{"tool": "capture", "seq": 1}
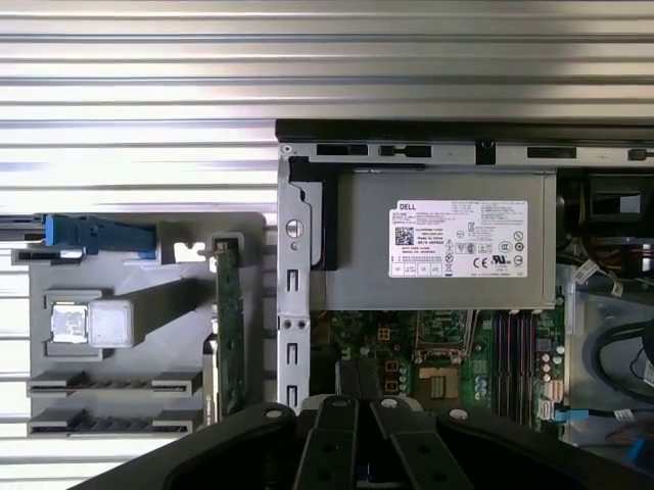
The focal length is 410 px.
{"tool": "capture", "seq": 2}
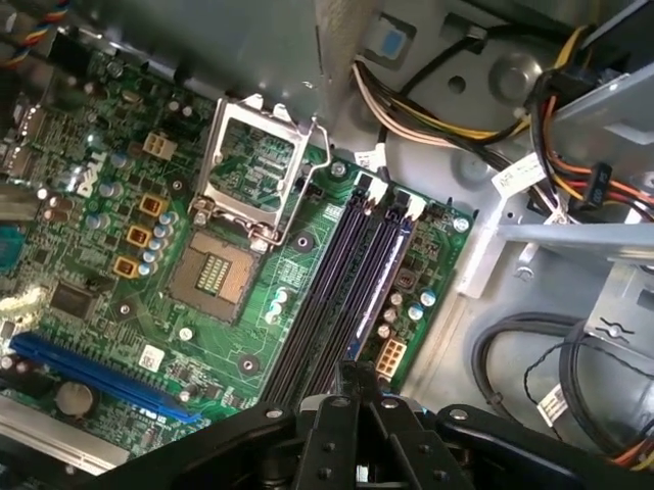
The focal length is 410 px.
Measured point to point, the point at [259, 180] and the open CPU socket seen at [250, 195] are 1 cm apart.
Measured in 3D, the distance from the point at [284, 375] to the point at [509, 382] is 13 cm.
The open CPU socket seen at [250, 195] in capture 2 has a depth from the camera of 22 cm.
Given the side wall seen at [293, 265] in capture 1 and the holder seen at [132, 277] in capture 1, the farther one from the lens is the holder.
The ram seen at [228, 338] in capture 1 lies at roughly 32 cm from the camera.
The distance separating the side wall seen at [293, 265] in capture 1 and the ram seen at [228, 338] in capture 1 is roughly 14 cm.
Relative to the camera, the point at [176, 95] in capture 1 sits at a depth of 38 cm.
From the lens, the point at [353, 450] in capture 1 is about 9 cm away.
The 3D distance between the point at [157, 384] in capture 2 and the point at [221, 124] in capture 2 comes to 15 cm.
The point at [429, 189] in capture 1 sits 22 cm from the camera.
